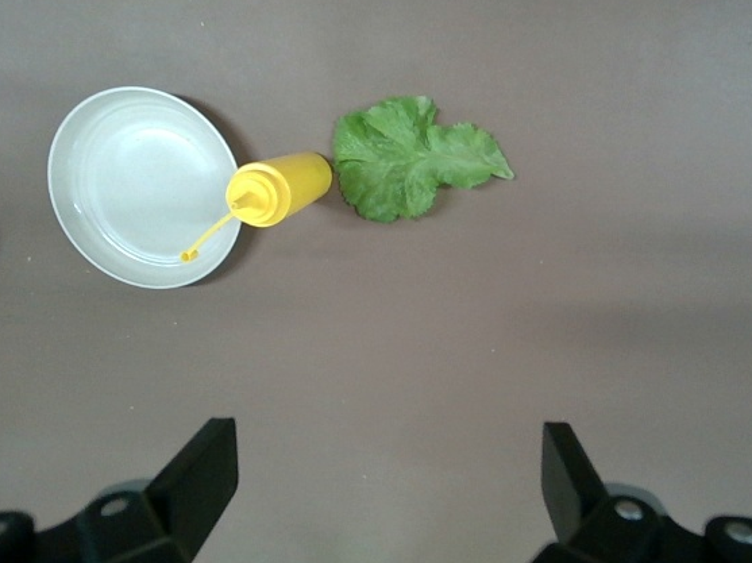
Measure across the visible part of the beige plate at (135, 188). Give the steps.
True size ≈ 19.7 cm
Edge pixels: (143, 88), (143, 286)
Apparent size = 286 - 88 = 198 px
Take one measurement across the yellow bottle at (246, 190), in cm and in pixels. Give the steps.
True size ≈ 4.6 cm
Edge pixels: (237, 169), (262, 227)
Apparent size = sqrt((262 - 237)^2 + (227 - 169)^2) = 63 px
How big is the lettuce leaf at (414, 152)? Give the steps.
True size ≈ 14.2 cm
Edge pixels: (339, 183), (476, 127)
Apparent size = sqrt((476 - 339)^2 + (183 - 127)^2) = 148 px
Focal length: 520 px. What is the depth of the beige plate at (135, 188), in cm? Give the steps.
Depth = focal length * true size / apparent size = 520 * 19.7 / 198 = 51.7 cm
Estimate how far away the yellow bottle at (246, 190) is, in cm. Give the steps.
Depth = focal length * true size / apparent size = 520 * 4.6 / 63 = 38.0 cm
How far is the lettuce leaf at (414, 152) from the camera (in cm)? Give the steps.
Depth = focal length * true size / apparent size = 520 * 14.2 / 148 = 49.9 cm
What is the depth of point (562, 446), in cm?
13.1
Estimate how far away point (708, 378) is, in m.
0.532
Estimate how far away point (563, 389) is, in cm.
54.7
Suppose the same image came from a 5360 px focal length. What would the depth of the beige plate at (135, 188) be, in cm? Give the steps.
Depth = focal length * true size / apparent size = 5360 * 19.7 / 198 = 533.3 cm
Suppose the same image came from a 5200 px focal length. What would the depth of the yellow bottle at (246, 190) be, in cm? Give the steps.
Depth = focal length * true size / apparent size = 5200 * 4.6 / 63 = 379.7 cm
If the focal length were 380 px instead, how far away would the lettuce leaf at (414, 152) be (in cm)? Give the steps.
Depth = focal length * true size / apparent size = 380 * 14.2 / 148 = 36.5 cm
